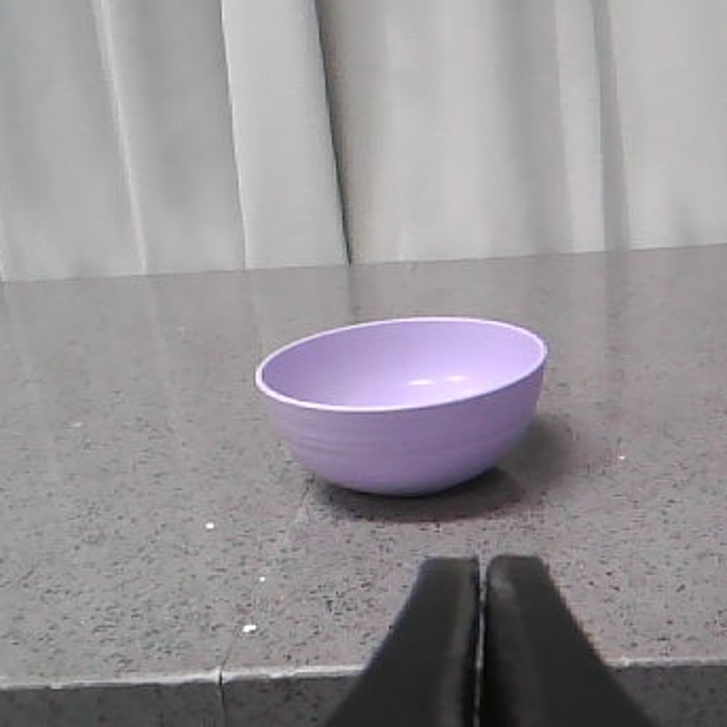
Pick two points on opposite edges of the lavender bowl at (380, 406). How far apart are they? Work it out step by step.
Actual size ≈ 11.3 cm
Endpoints: (269, 406), (535, 406)
Size in pixels = 535 - 269 = 266 px
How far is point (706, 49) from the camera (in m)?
0.891
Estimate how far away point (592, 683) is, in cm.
8.9
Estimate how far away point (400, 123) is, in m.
0.934
